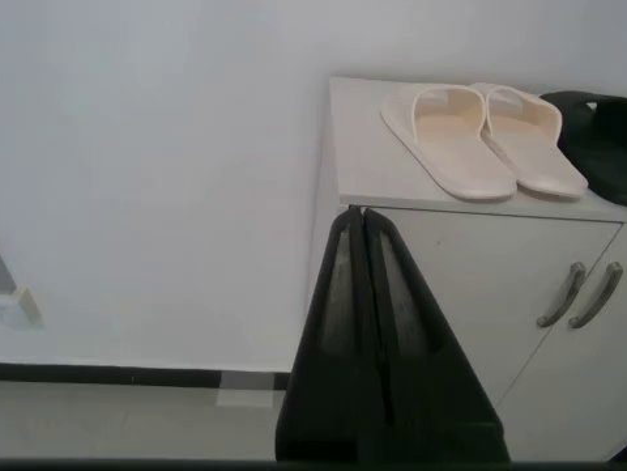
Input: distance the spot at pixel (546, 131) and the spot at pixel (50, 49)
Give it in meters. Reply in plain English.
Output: About 0.500 m, straight-line.
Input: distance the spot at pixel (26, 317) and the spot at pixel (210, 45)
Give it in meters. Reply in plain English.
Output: About 0.518 m, straight-line.
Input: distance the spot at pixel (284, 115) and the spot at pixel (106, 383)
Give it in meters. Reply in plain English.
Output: About 0.617 m, straight-line.
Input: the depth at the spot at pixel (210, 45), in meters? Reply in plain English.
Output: Its depth is about 0.458 m.
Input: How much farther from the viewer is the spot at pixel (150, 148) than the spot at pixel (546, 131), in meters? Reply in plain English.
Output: About 0.163 m.
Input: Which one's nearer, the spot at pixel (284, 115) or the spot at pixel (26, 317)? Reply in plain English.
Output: I'd say the spot at pixel (284, 115).
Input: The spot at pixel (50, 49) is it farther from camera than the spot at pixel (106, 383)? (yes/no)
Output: No.
